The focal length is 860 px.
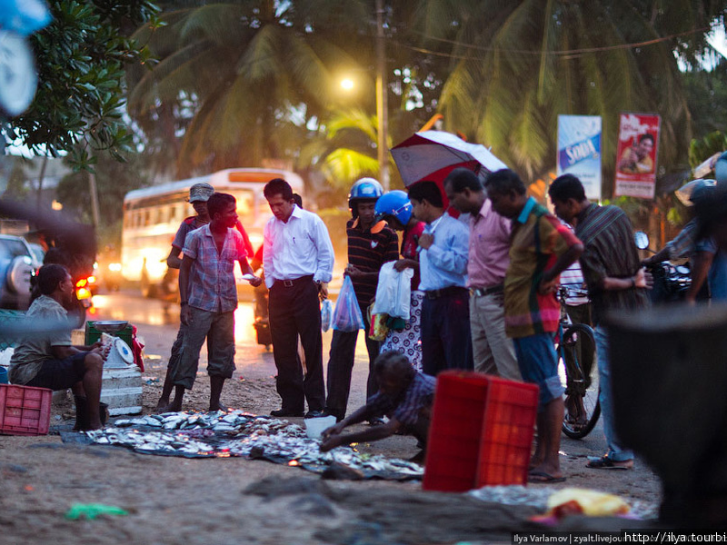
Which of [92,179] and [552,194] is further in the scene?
[92,179]

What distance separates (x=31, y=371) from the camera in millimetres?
6648

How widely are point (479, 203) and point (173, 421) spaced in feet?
10.1

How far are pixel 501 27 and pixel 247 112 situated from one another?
858 cm

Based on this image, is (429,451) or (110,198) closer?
(429,451)

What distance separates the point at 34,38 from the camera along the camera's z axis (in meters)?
8.78

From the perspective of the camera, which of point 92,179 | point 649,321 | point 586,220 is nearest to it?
point 649,321

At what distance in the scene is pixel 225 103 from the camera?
93.3ft

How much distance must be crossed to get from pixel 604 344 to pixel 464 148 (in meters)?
2.13

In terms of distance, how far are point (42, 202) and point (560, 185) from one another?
129 inches

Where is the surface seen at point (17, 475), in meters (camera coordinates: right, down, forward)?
(-1.91, 1.12, 4.76)

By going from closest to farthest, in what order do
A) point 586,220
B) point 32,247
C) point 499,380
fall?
point 499,380 < point 586,220 < point 32,247

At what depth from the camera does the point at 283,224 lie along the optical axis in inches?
311

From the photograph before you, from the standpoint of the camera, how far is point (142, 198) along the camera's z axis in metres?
28.2

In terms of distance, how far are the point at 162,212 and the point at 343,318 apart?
19.7m

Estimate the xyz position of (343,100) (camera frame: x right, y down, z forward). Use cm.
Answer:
(-64, -560, 2807)

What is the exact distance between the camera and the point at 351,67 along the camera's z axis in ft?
93.8

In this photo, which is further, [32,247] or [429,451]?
[32,247]

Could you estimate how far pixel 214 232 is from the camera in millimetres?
7886

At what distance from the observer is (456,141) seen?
727 centimetres

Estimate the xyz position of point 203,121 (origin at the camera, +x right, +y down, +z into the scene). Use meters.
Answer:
(-5.64, -5.32, 30.35)

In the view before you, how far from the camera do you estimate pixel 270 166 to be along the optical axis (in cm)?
3384

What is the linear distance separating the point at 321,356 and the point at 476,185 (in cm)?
277
